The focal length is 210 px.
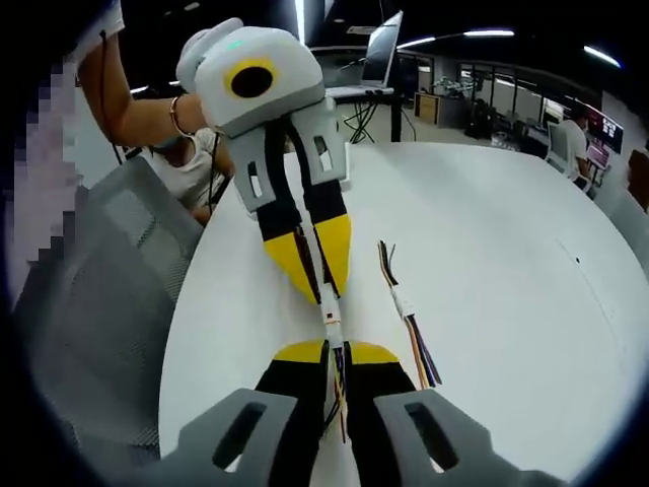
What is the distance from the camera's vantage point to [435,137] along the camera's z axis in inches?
120.49

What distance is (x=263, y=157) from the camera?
0.130 meters

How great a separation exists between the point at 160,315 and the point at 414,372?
279 millimetres

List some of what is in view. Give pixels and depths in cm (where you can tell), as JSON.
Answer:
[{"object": "spare cable", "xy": [403, 308]}, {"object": "laptop", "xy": [379, 65], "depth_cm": 43.7}, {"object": "white table", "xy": [487, 233], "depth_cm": 23.9}, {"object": "white connector", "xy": [332, 324], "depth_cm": 12.9}]

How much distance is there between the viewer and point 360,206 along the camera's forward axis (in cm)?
30.4

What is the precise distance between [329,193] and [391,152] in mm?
420

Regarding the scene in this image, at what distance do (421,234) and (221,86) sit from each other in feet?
0.824

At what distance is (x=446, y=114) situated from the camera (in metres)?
3.527

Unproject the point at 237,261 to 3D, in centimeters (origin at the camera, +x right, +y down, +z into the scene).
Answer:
(-11.7, 2.1, 24.2)

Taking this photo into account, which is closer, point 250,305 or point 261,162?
point 261,162

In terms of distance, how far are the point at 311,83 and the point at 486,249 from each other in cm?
26.1

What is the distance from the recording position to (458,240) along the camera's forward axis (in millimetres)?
235

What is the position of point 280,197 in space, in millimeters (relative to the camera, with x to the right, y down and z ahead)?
(-34, -30, 132)

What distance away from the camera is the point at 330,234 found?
0.125 meters

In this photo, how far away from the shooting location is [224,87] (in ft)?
0.263

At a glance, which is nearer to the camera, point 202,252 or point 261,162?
point 261,162

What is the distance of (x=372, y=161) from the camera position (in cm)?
42.5

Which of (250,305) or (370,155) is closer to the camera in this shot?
(250,305)
